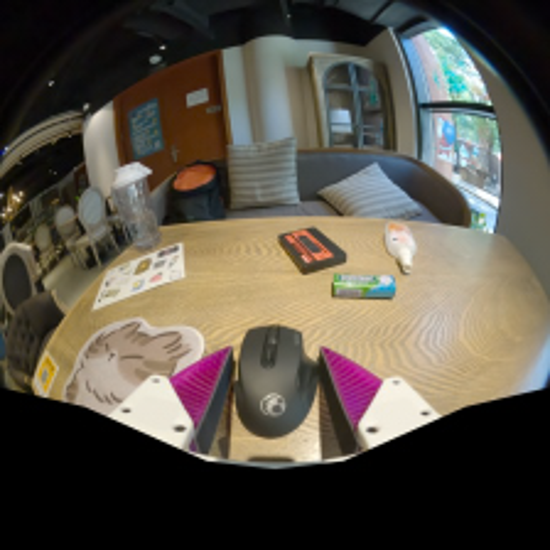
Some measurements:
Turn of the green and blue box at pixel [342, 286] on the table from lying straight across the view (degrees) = 12
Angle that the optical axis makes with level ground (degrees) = 36
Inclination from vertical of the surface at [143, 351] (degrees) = 89
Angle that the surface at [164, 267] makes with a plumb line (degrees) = 89
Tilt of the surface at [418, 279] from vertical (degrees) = 90
